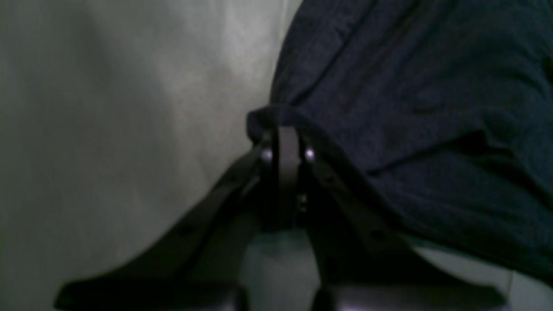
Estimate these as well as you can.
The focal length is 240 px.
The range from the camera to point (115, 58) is 16.1 cm.
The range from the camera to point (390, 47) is 17.5 cm.
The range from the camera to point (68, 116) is 15.1 cm.
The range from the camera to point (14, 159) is 14.3 cm.
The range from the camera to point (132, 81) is 16.1 cm.
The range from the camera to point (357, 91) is 16.7 cm.
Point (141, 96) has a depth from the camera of 16.1 cm.
